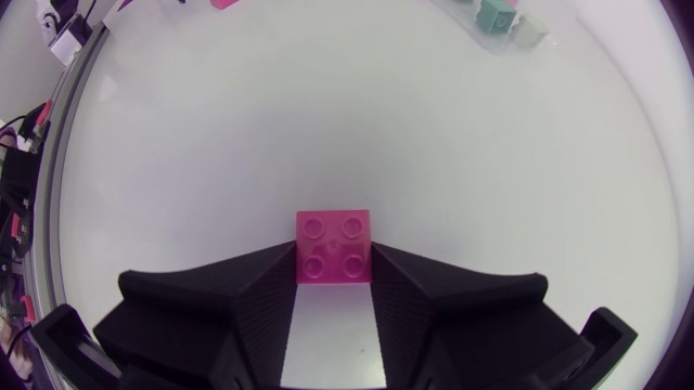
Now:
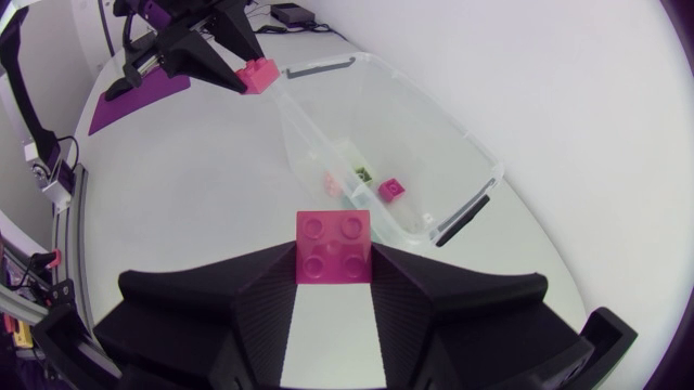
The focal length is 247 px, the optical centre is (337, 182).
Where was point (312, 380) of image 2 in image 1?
[421, 241]
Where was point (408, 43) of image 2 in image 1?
out of view
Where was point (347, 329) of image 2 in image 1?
[487, 130]
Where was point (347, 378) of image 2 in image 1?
[493, 241]
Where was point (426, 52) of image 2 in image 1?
out of view
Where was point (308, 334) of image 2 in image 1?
[414, 125]
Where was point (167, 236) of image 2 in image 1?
[185, 29]
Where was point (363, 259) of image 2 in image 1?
on the gripper
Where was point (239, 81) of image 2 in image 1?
out of view
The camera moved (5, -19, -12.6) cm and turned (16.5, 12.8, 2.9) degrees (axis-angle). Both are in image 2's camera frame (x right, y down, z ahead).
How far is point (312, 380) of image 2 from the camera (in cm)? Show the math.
Match in image 1: (421, 241)
Lens distortion: too large to triangulate
Depth ~ 23.7 cm
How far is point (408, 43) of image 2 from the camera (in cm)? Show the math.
Match in image 1: out of view, so can't triangulate
Depth ~ 60.8 cm
